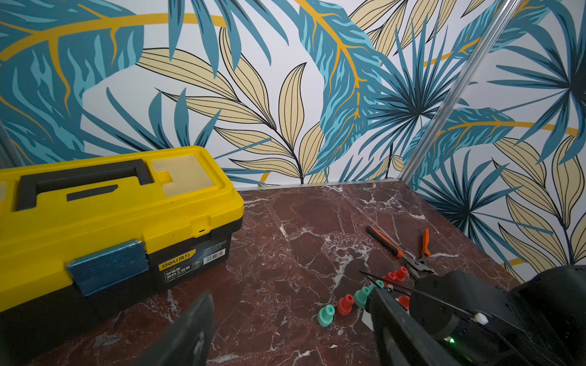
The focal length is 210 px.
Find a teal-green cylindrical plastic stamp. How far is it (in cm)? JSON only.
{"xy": [326, 311], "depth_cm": 36.0}
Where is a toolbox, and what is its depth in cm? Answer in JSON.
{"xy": [113, 226], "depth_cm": 23.3}
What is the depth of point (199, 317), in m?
0.080
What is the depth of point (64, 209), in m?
0.234
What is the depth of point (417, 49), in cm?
62.1
